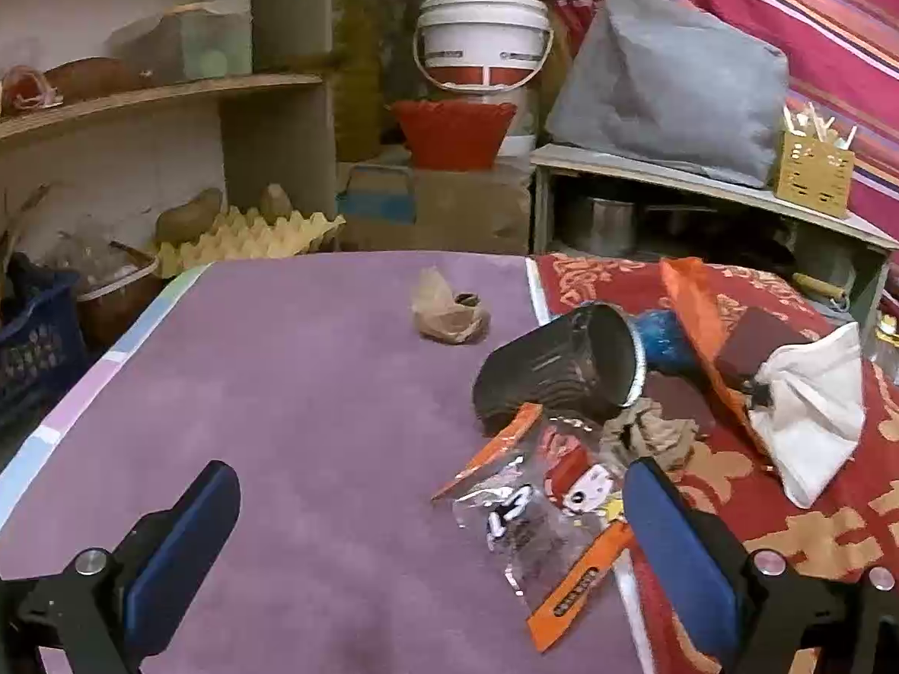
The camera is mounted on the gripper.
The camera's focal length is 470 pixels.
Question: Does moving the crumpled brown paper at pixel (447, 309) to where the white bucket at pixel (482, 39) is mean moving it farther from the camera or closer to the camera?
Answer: Farther.

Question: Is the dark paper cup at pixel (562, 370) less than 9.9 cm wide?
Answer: Yes.

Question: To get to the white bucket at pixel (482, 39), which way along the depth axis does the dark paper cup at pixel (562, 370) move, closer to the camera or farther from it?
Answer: Farther.

